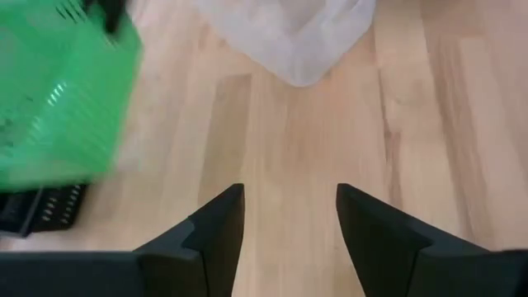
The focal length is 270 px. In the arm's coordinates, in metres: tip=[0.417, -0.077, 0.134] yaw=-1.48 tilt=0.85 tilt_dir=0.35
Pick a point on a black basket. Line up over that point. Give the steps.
Black basket: at (37, 210)
Where the gripper would land: (324, 242)
Error right in the image ≈ -0.288 m
Error up in the image ≈ 0.035 m
Image right, in the arm's axes = (cos(yaw), sin(yaw)) = (cos(-1.48), sin(-1.48)) = (0.091, -0.996)
Image up, in the arm's axes = (-sin(yaw), cos(yaw)) = (0.996, 0.091)
Move = error right × image right + error up × image up = -0.288 × (0.091, -0.996) + 0.035 × (0.996, 0.091) = (0.009, 0.290) m
New position = tip + move = (0.417, -0.077) + (0.009, 0.290) = (0.426, 0.213) m
Distance to move = √(0.009² + 0.290²) = 0.290 m
Lined up to begin with (within 0.02 m)? 0.290 ≥ 0.02, so no
